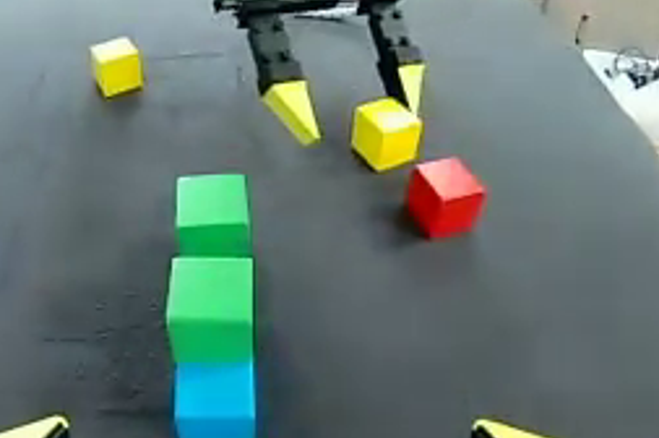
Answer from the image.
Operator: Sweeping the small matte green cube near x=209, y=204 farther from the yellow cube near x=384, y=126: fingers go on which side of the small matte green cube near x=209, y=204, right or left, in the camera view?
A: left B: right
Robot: B
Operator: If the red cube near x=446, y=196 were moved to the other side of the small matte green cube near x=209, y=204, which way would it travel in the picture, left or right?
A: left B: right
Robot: A
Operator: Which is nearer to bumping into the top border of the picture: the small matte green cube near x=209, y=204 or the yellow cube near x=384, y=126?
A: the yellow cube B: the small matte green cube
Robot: A
